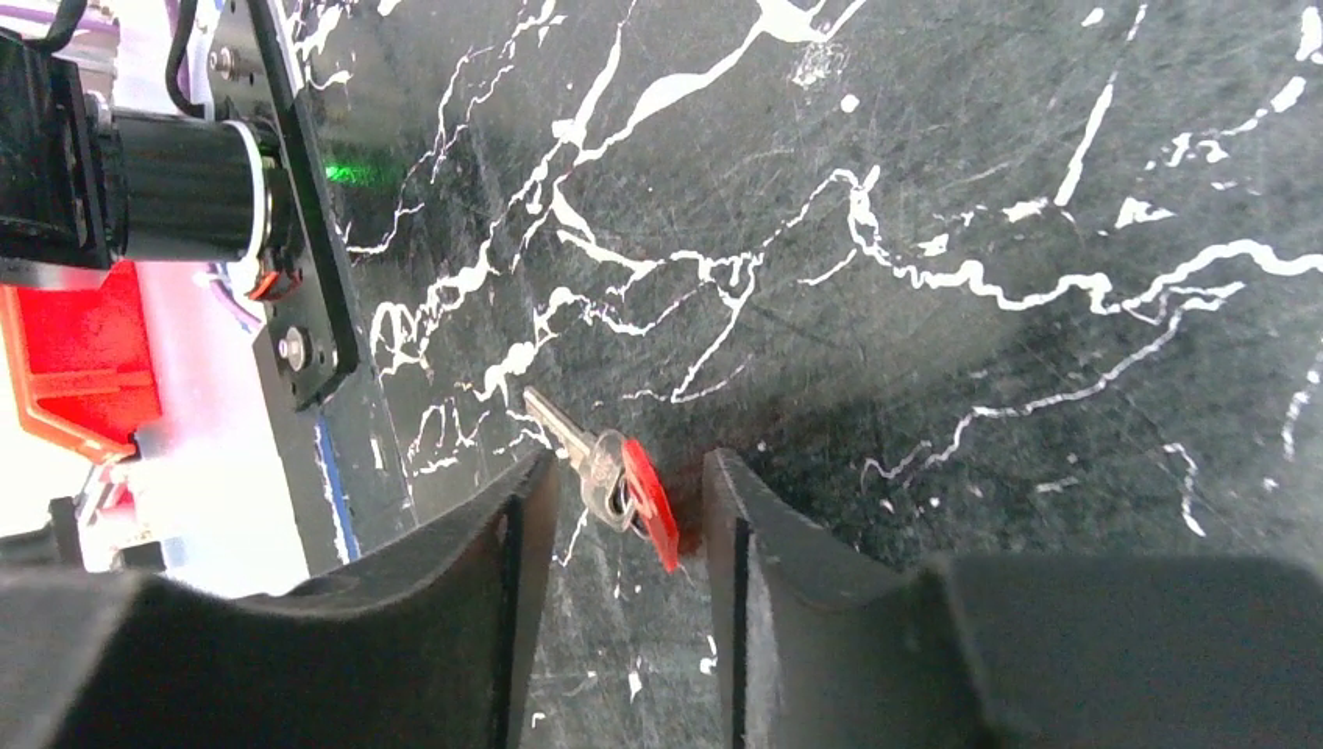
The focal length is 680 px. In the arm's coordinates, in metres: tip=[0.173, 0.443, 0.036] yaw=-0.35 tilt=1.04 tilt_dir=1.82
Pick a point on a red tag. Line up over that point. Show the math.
Red tag: at (640, 476)
Where the gripper would land: (680, 450)
Error right in the picture ≈ -0.009 m
Error up in the picture ≈ -0.007 m
Picture right, in the arm's axes = (cos(yaw), sin(yaw)) = (cos(-0.35), sin(-0.35)) = (0.939, -0.343)
Picture up, in the arm's axes = (-sin(yaw), cos(yaw)) = (0.343, 0.939)
Move = error right × picture right + error up × picture up = -0.009 × (0.939, -0.343) + (-0.007) × (0.343, 0.939) = (-0.011, -0.003) m
Target = tip + move = (0.173, 0.443) + (-0.011, -0.003) = (0.162, 0.440) m
Distance to move = √((-0.011)² + (-0.003)²) = 0.011 m
Already lined up (within 0.02 m)? 0.011 < 0.02, so yes
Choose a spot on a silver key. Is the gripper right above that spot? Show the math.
Silver key: at (595, 451)
Where the gripper would land: (680, 450)
Error right in the picture ≈ -0.031 m
Error up in the picture ≈ -0.004 m
Picture right, in the arm's axes = (cos(yaw), sin(yaw)) = (cos(-0.35), sin(-0.35)) = (0.939, -0.343)
Picture up, in the arm's axes = (-sin(yaw), cos(yaw)) = (0.343, 0.939)
Move = error right × picture right + error up × picture up = -0.031 × (0.939, -0.343) + (-0.004) × (0.343, 0.939) = (-0.030, 0.007) m
Target = tip + move = (0.173, 0.443) + (-0.030, 0.007) = (0.143, 0.450) m
Distance to move = √((-0.030)² + 0.007²) = 0.031 m
Lined up (within 0.02 m)? 0.031 ≥ 0.02, so no
